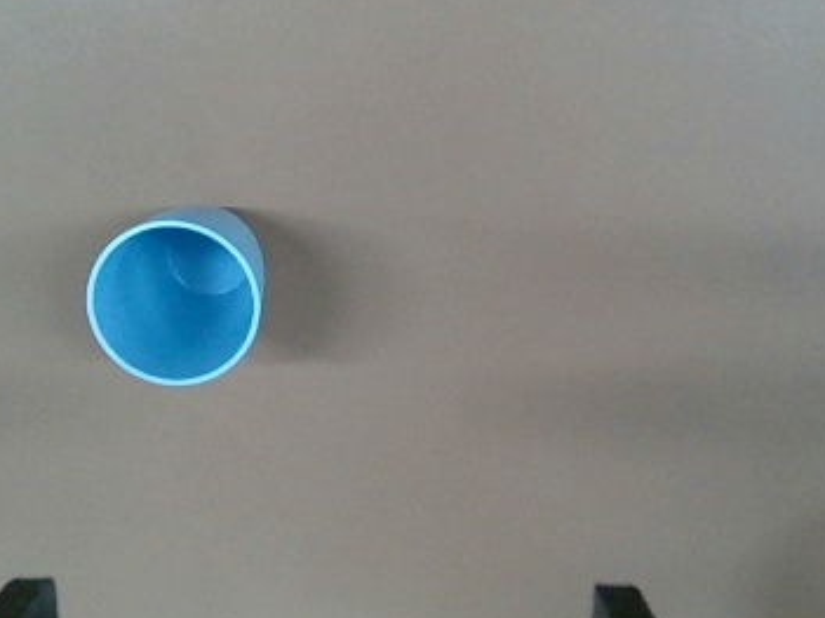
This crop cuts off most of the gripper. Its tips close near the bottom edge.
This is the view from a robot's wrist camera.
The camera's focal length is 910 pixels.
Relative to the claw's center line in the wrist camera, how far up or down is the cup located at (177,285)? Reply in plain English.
You need 0.014 metres up.
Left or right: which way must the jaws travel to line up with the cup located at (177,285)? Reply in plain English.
I'd say left.
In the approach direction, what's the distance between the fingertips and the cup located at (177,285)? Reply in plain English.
Still 0.349 metres.
